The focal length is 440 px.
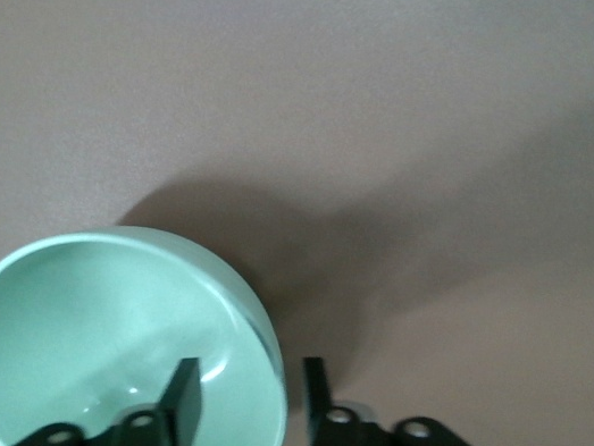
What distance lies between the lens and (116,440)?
0.346ft

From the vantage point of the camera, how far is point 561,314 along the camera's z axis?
192mm

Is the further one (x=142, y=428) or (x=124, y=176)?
(x=124, y=176)

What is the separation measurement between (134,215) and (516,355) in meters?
0.182

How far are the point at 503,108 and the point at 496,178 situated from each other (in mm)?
28

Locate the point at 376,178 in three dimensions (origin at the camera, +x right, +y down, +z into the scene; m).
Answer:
(0.033, -0.018, 0.183)

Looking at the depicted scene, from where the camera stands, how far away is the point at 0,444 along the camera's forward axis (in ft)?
0.523

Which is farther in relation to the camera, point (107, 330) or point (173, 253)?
point (107, 330)

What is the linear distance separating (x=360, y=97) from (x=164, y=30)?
8.4cm

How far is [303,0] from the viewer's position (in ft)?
0.548

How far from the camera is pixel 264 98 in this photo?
0.583 feet

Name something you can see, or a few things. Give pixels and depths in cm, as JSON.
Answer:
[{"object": "bowl", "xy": [109, 320], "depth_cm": 18.6}]

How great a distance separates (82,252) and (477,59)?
0.169 metres

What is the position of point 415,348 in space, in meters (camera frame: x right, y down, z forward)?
(0.053, 0.057, 0.202)

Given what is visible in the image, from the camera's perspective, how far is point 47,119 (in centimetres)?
18.8

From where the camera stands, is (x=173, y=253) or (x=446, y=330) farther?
(x=446, y=330)

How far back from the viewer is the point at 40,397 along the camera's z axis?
0.555ft

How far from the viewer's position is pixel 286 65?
0.174 m
